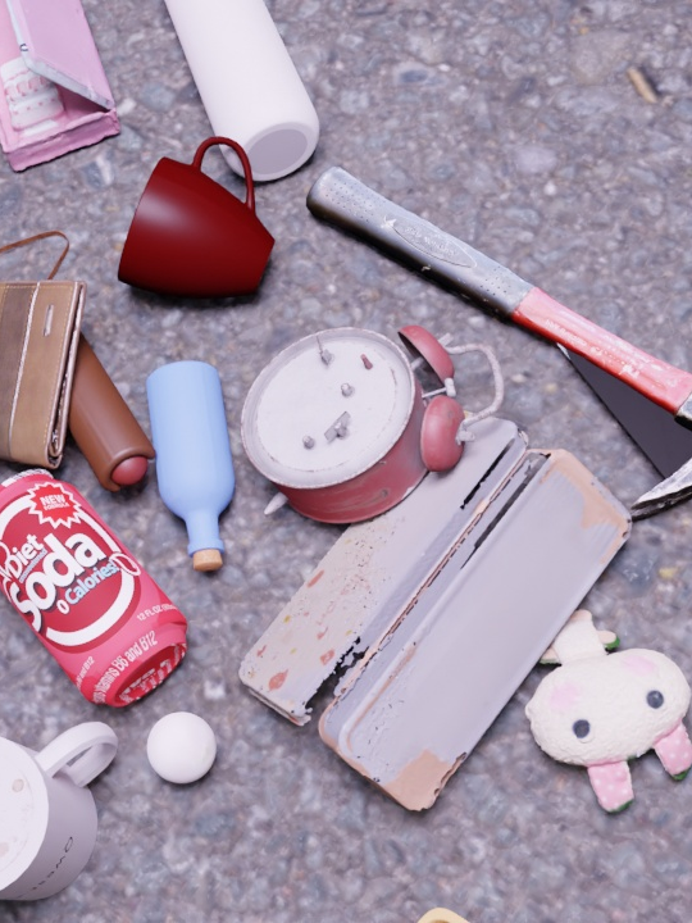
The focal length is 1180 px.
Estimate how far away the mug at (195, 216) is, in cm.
77.7
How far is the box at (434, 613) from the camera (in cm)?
68.6
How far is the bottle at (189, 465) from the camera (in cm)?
73.7
